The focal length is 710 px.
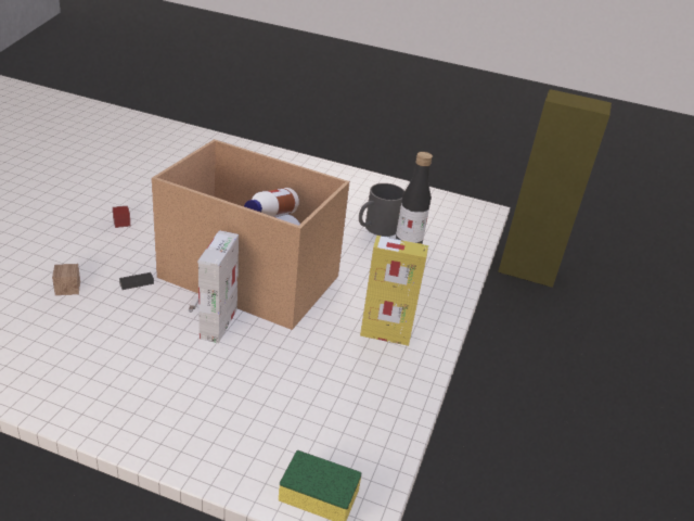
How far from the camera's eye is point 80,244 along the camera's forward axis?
1455 mm

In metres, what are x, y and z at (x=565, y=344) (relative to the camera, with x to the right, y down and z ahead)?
(0.867, 0.333, 2.826)

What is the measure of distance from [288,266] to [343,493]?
413 millimetres

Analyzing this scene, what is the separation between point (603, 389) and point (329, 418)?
1802 millimetres

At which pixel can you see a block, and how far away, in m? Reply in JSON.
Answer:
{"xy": [121, 216], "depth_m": 1.509}

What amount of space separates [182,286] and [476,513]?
1.245 meters

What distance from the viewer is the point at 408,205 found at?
147.6 cm

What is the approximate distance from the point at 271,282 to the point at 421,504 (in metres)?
1.157

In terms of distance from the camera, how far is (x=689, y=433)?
8.167ft

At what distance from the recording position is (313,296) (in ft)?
4.448

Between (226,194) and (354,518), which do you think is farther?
(226,194)

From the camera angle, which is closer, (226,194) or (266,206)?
(266,206)

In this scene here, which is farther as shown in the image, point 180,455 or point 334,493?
point 180,455

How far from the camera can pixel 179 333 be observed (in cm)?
126.3

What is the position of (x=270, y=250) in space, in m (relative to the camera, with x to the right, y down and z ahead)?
(-0.132, -0.018, 1.231)

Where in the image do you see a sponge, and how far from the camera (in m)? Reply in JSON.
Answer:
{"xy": [319, 486], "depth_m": 0.976}

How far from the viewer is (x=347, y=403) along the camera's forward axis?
1167 mm

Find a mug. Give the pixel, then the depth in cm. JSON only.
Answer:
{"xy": [382, 210], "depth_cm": 156.7}

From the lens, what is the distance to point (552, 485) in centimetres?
223.7

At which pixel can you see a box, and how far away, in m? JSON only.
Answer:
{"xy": [218, 286], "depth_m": 1.182}

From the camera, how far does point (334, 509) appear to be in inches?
37.94
